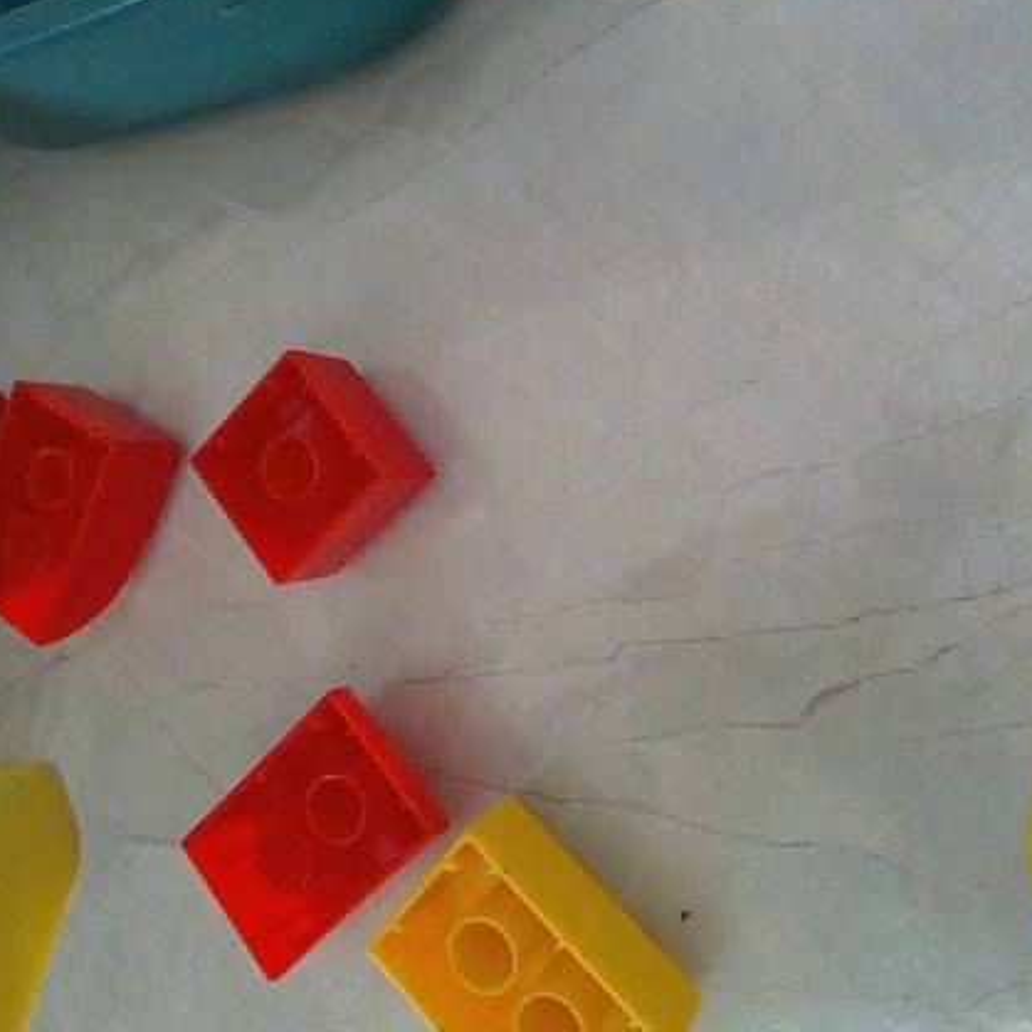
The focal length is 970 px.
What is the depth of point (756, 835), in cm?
16.8
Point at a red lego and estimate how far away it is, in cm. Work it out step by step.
Pixel: (314, 830)
Endpoints: (252, 770), (365, 898)
Apparent size = sqrt((365 - 252)^2 + (898 - 770)^2) = 171 px
Actual size ≈ 3.1 cm
Distance from the camera = focal length * actual size / apparent size = 970 * 3.1 / 171 = 17.6 cm
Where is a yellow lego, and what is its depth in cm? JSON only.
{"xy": [532, 944], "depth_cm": 16.2}
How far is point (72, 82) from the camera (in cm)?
17.3
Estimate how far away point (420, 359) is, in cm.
19.5
